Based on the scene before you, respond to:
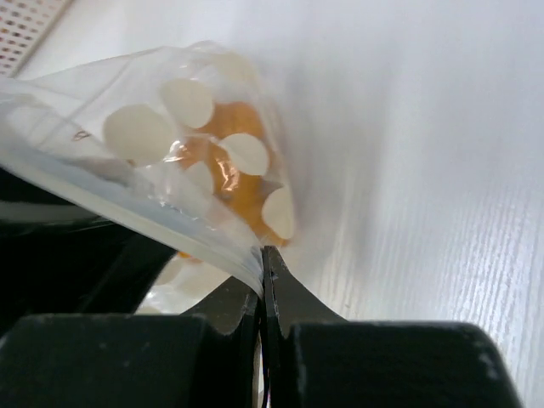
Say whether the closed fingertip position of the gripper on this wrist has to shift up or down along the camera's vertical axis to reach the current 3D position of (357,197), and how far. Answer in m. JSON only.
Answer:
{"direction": "up", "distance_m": 0.027}

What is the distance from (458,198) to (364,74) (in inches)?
4.17

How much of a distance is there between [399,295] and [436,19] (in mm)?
184

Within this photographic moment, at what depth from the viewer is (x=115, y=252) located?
0.423ft

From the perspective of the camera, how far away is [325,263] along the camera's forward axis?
0.244 meters

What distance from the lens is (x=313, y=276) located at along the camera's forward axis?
0.247 m

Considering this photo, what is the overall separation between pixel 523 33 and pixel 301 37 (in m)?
0.142

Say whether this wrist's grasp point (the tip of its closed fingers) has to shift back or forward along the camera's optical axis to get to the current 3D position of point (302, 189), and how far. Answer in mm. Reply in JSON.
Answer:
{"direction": "forward", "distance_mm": 102}

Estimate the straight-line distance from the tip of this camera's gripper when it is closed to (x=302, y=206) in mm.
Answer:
107

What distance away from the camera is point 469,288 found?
20.7cm

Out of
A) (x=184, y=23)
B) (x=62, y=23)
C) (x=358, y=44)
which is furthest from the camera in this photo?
(x=62, y=23)

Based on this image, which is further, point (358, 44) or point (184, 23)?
point (184, 23)

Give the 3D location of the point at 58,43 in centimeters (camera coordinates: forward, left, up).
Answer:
(36.1, 23.5, 17.9)

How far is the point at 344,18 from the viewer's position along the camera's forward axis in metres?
0.240

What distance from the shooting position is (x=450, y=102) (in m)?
0.213

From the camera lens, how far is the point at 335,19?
0.243 m

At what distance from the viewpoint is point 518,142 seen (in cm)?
19.9

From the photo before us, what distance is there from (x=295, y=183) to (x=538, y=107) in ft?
0.516

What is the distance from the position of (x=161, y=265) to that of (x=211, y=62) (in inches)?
7.40

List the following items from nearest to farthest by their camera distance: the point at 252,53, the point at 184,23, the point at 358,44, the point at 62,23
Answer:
the point at 358,44 < the point at 252,53 < the point at 184,23 < the point at 62,23

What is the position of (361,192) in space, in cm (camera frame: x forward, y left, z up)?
(23.4, -6.3, 1.0)

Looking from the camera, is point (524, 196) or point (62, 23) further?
point (62, 23)

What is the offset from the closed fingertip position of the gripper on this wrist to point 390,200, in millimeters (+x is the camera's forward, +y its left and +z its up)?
(77, -84, 25)

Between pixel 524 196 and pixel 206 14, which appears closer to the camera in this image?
pixel 524 196

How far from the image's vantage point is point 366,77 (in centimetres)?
23.3

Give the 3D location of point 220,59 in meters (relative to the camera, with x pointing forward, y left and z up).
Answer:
(0.270, 0.042, 0.120)

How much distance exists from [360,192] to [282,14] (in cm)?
15.3
